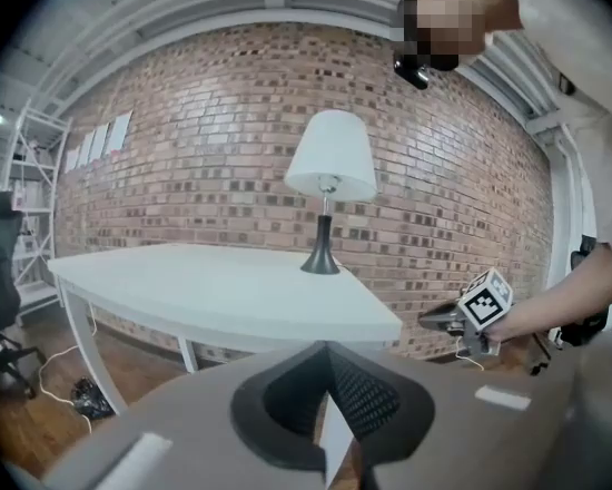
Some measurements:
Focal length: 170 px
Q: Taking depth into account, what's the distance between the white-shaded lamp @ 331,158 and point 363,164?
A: 6.7 centimeters.
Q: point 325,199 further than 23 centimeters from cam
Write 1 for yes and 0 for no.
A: 1
